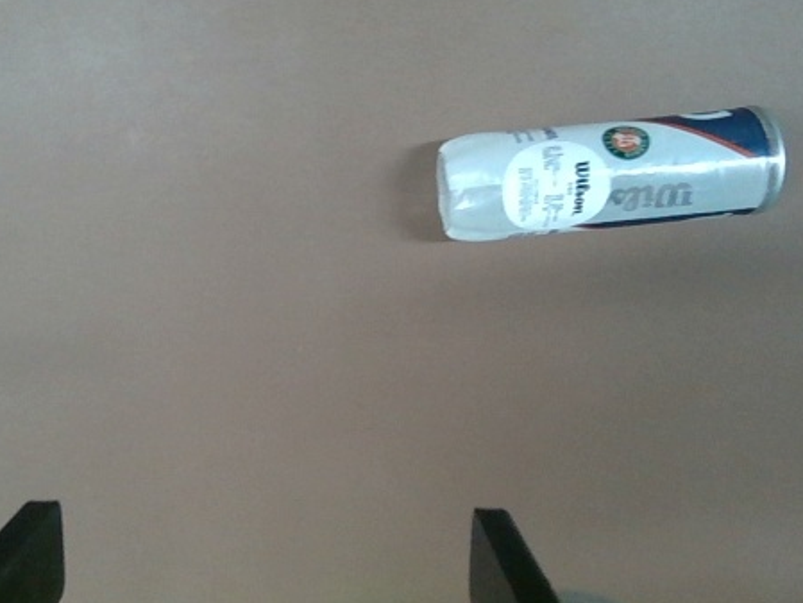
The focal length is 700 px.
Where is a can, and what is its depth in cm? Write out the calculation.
Location: (605, 179)
Edges: (438, 191), (785, 157)
Apparent size = sqrt((785 - 438)^2 + (191 - 157)^2) = 349 px
Real size: about 22.1 cm
Distance from the camera = focal length * real size / apparent size = 700 * 22.1 / 349 = 44.3 cm
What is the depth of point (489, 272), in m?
0.544
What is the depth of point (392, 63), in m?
0.506
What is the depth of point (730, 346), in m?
0.548
